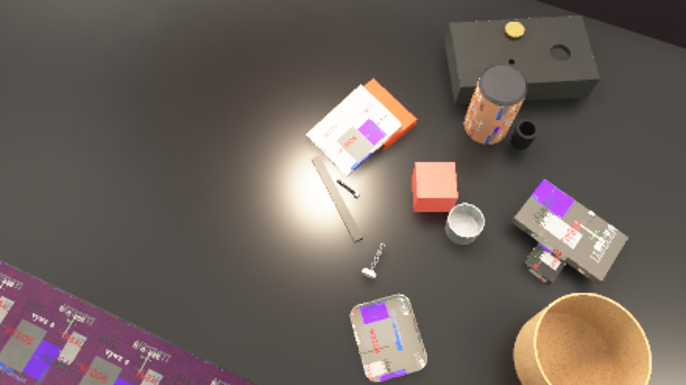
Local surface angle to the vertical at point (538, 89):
2°
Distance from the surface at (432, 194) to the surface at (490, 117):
134 mm
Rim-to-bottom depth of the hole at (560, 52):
10 mm
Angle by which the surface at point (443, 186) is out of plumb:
90°
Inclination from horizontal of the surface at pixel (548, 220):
14°
